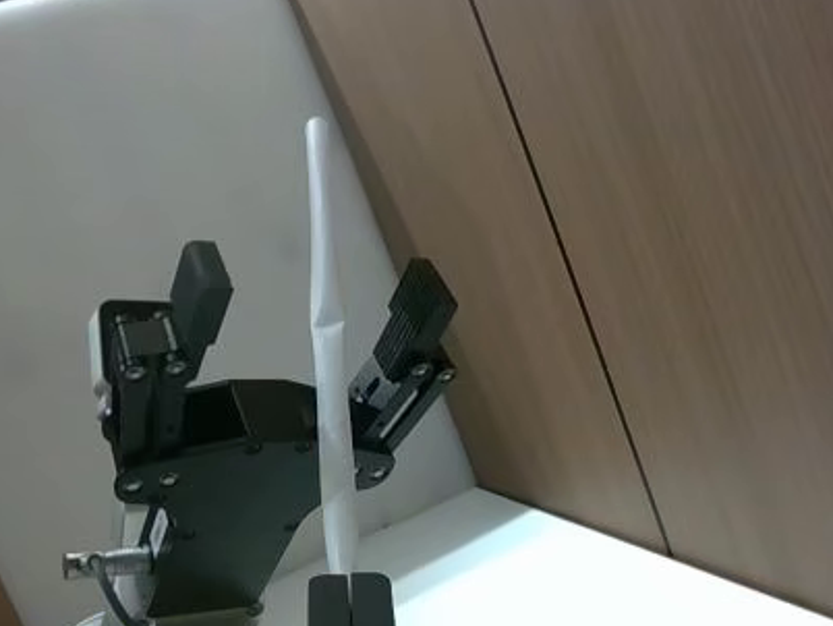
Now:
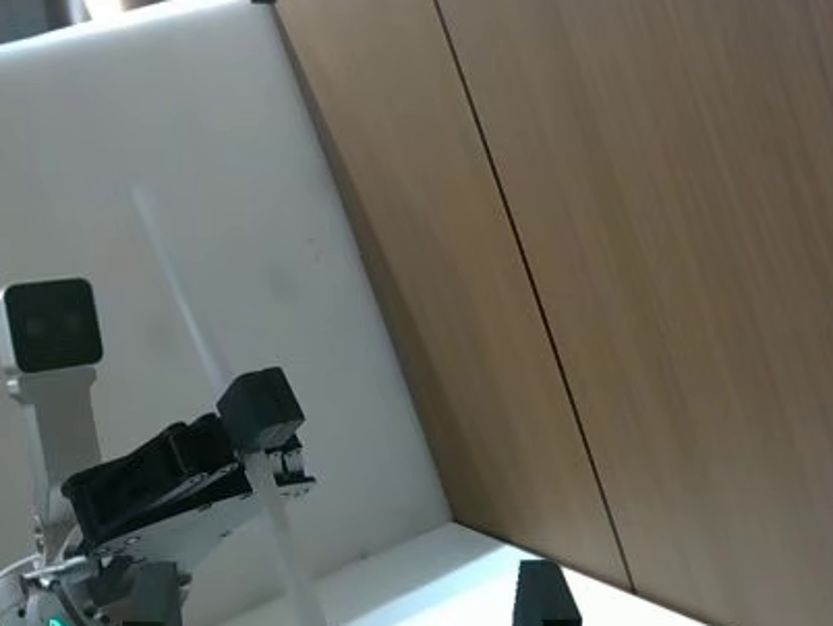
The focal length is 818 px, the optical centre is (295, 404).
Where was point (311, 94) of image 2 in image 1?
[317, 44]
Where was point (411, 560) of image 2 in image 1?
[434, 528]
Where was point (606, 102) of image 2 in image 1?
[635, 25]
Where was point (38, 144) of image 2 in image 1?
[33, 107]
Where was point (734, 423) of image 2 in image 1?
[781, 372]
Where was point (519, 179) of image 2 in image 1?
[539, 119]
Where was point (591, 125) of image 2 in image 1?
[619, 52]
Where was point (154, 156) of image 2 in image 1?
[154, 116]
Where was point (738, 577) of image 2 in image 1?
[786, 537]
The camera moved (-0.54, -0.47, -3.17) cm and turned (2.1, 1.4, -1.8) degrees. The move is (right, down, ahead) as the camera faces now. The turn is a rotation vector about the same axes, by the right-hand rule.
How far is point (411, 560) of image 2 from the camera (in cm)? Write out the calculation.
In image 1: (434, 528)
Lens distortion: small
With the camera's turn undone = (434, 528) rotated by (-2.1, -1.4, 1.8) degrees = (410, 562)
Parallax in y = 562 - 560 = 2 px, too small to triangulate
Estimated depth ≈ 94.6 cm
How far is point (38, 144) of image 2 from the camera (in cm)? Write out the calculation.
In image 1: (33, 107)
Lens distortion: small
With the camera's turn undone = (33, 107) rotated by (-2.1, -1.4, 1.8) degrees = (23, 130)
Parallax in x = 23 - 38 = -15 px
Pixels from centre = 23 - 295 = -272 px
Depth = (focal length × move right - pixels from centre × move ahead) / parallax = (818 × (-0.54) - (-272) × (-3.17)) / (-15) = (-441.72 - 862.24) / (-15) = -1303.96 / (-15) = 86.9 cm
